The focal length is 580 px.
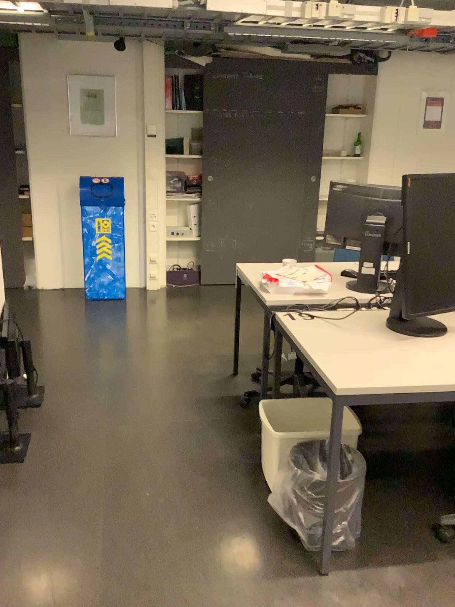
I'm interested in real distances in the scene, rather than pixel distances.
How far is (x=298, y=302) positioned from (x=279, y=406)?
499mm

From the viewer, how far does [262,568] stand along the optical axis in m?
2.11

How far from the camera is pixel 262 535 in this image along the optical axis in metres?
2.28

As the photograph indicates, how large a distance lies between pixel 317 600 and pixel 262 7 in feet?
9.79

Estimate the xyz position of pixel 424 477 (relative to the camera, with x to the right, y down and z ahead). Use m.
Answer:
(0.91, 0.80, 2.70)

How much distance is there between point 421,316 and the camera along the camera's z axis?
238 cm

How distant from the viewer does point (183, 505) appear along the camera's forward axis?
2457mm

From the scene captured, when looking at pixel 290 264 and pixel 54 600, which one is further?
pixel 290 264

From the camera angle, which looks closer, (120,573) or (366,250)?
(120,573)

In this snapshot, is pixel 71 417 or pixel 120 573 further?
pixel 71 417

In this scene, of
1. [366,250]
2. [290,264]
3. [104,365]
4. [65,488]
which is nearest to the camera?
[65,488]

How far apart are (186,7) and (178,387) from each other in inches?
86.4

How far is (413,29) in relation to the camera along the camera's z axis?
136 inches

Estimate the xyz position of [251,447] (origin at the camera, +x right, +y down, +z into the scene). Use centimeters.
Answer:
(12, 73, 294)

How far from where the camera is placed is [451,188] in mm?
2297

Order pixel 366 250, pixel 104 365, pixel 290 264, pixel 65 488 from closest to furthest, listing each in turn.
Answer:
pixel 65 488 → pixel 366 250 → pixel 290 264 → pixel 104 365

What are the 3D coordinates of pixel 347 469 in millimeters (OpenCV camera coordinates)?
(461, 638, 2248)

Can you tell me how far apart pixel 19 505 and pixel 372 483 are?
1.54 metres

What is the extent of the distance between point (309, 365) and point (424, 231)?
0.72 metres

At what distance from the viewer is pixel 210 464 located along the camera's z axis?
277 centimetres

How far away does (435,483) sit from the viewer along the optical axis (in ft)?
8.73

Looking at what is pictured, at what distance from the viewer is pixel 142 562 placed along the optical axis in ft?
6.96

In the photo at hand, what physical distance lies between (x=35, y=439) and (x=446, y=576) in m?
1.95
